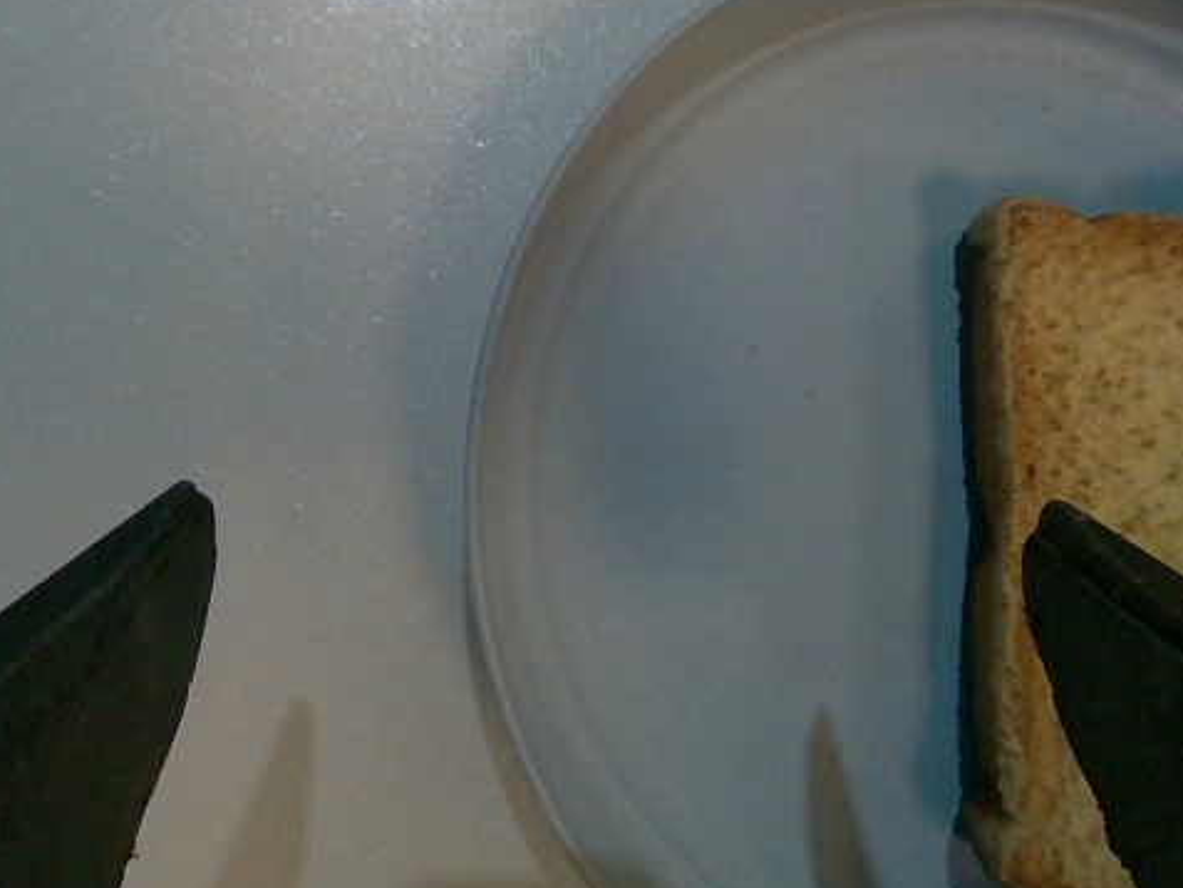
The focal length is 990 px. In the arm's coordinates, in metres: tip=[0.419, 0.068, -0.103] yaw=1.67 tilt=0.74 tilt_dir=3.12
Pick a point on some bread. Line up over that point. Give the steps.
Bread: at (1139, 348)
Going straight down, the gripper lands at: (528, 527)
Error right in the picture: about 0.097 m
Error up in the picture: about 0.029 m
Picture right, in the arm's axes = (cos(yaw), sin(yaw)) = (cos(1.67), sin(1.67)) = (-0.099, 0.995)
Picture up, in the arm's axes = (-sin(yaw), cos(yaw)) = (-0.995, -0.099)
Move = error right * picture right + error up * picture up = 0.097 * (-0.099, 0.995) + 0.029 * (-0.995, -0.099) = (-0.038, 0.094) m
New position = tip + move = (0.419, 0.068) + (-0.038, 0.094) = (0.381, 0.162) m
Distance to move = sqrt((-0.038)^2 + 0.094^2) = 0.101 m
Lined up already (within 0.02 m)? 0.101 >= 0.02, so no
